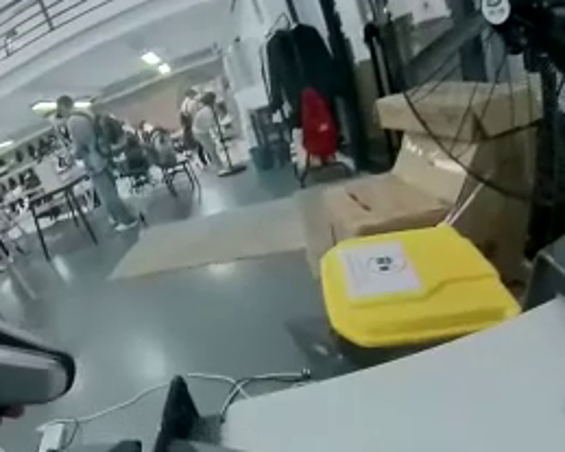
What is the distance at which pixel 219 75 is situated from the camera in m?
4.660

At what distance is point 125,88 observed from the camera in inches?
171.84

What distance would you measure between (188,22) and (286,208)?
315.6 centimetres

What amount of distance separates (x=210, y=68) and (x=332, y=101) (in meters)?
2.379

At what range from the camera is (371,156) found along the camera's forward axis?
3.142 metres

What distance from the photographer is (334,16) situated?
9.317 ft

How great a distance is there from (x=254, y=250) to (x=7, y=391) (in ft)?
7.476

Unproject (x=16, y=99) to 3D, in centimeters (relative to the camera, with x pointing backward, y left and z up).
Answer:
(-377.2, 369.1, 210.9)

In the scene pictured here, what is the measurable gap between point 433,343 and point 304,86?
2781 mm

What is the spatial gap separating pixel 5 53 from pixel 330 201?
5160 mm

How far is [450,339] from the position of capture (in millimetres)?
633

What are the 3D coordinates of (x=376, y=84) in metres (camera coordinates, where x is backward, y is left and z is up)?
(-2.535, -0.721, 1.028)

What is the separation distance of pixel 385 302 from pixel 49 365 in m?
0.661

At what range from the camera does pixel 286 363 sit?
1353 mm

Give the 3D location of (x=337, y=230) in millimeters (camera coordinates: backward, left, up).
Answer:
(-1458, -227, -16)

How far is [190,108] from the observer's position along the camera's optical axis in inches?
177.51

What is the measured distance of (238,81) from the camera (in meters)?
4.568

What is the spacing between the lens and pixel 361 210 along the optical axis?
1340 millimetres
